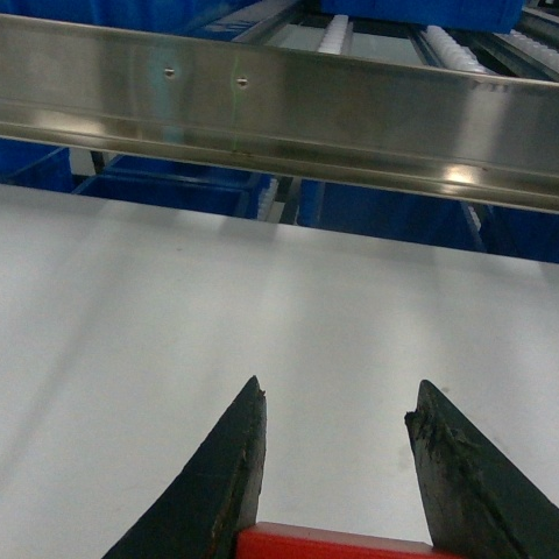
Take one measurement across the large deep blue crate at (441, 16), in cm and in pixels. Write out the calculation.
True span: about 27.1 cm
Opposite edges: (359, 16), (519, 16)
Span in the image = 519 - 359 = 160 px
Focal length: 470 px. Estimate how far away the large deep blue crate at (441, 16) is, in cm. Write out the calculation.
Depth = focal length * true span / span in the image = 470 * 27.1 / 160 = 79.6 cm
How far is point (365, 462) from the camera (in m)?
0.320
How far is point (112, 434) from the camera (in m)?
0.322
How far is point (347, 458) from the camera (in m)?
0.322
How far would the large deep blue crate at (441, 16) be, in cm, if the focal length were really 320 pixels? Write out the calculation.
Depth = focal length * true span / span in the image = 320 * 27.1 / 160 = 54.2 cm
